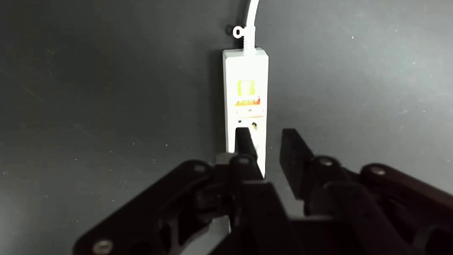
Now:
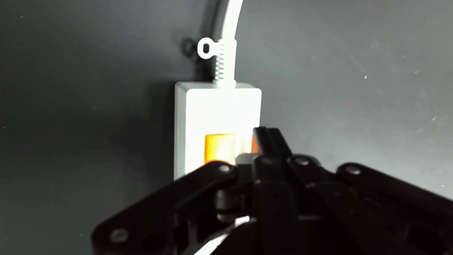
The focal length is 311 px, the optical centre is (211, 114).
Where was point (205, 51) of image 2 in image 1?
[237, 33]
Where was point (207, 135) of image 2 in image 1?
[239, 81]
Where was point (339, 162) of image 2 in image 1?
[333, 95]
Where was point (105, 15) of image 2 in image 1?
[183, 17]
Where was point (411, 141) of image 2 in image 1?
[394, 80]
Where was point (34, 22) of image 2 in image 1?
[149, 25]
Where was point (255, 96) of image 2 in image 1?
[265, 60]
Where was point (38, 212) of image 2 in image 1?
[156, 120]
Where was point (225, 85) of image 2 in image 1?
[248, 53]
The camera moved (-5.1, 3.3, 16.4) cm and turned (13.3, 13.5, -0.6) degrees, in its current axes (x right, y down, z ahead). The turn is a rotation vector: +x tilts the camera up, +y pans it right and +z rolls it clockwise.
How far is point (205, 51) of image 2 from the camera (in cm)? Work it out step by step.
In image 1: (237, 33)
Lens distortion: small
Without the rotation = (237, 33) rotated by (-13.3, -13.5, 0.6) degrees = (164, 107)
Shift in y = 107 - 51 = 56 px
Pixels from centre = 107 - 114 = -7 px
Depth = (focal length · move down - pixels from centre · move ahead) / shift = (311 · 3.3 - (-7) · 16.4) / 56 = (1026.3 - (-114.8)) / 56 = 1141.1 / 56 = 20.4 cm
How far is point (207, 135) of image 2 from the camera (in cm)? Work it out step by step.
In image 1: (239, 81)
Lens distortion: small
Without the rotation = (239, 81) rotated by (-13.3, -13.5, 0.6) degrees = (165, 154)
Shift in x = 165 - 207 = -42 px
Pixels from centre = 165 - 211 = -46 px
Depth = (focal length · move right - pixels from centre · move ahead) / shift = (311 · (-5.1) - (-46) · 16.4) / (-42) = (-1586.1 - (-754.4)) / (-42) = -831.7 / (-42) = 19.8 cm
